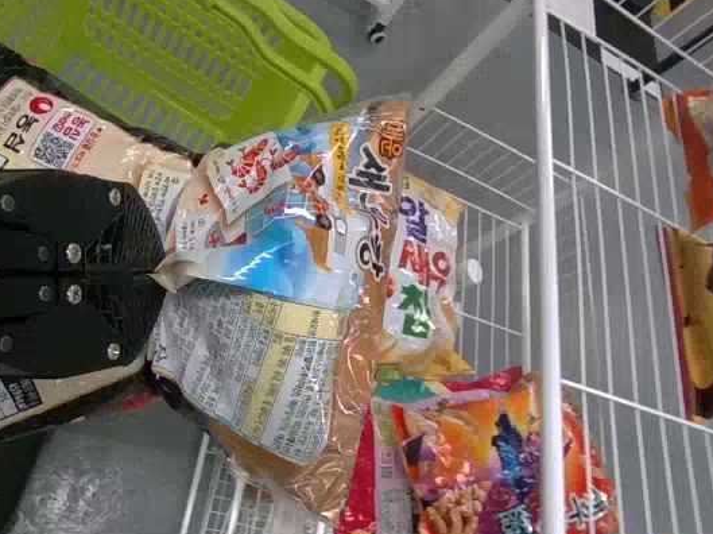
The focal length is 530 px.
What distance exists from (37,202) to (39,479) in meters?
1.048

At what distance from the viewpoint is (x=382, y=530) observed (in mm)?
471

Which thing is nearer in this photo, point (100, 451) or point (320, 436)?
point (320, 436)

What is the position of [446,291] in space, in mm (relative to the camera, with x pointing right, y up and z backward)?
(97, -27, -578)

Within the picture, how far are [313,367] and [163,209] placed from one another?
85 millimetres

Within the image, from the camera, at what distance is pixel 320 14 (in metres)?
1.565

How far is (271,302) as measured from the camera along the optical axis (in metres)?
0.163

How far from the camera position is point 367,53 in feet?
5.307

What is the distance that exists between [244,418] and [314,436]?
0.074 ft

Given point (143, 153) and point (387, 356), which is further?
point (387, 356)

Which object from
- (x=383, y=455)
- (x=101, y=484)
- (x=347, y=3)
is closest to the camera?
(x=383, y=455)

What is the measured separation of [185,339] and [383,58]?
1.619m

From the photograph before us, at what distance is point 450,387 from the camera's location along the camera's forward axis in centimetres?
54.9

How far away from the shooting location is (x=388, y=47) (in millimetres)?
1667

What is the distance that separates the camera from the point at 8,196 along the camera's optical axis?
11.3cm

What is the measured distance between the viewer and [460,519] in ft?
1.427

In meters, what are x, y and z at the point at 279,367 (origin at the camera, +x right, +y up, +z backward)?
(-0.023, -0.031, -0.161)
